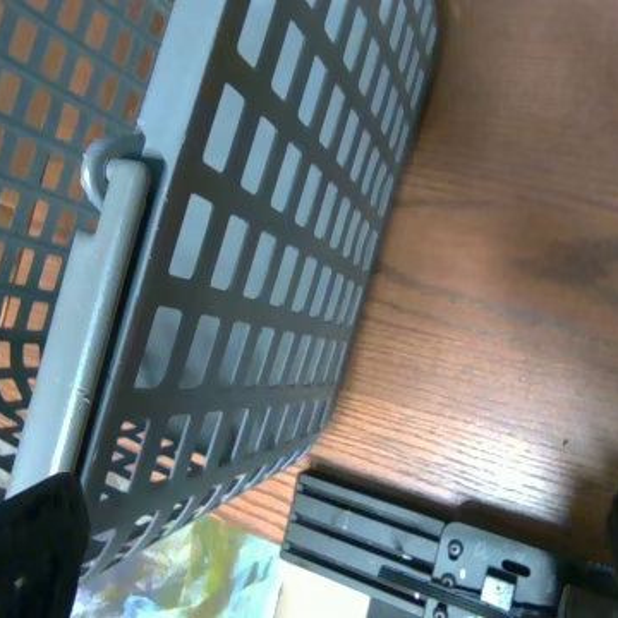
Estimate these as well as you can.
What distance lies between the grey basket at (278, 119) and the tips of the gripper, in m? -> Roughly 0.135 m
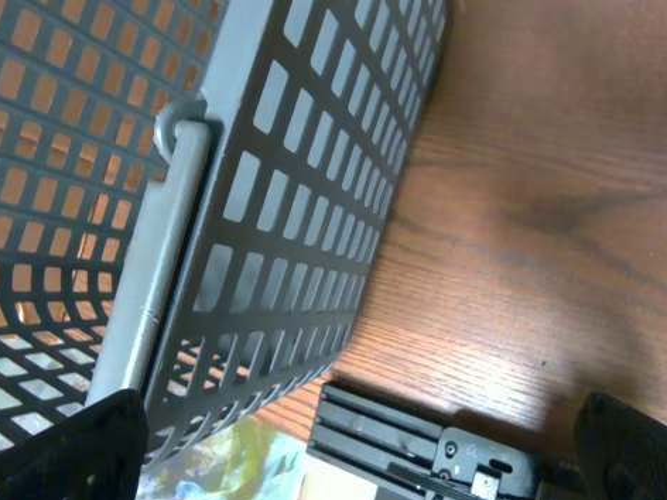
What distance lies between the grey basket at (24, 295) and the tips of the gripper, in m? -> Roughly 0.317 m
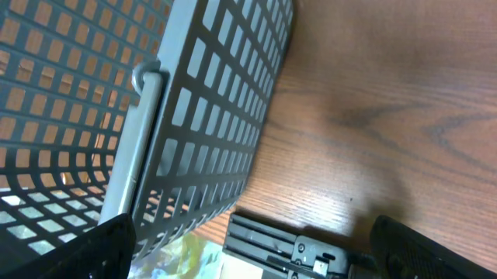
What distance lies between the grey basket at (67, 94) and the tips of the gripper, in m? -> Roughly 0.313 m
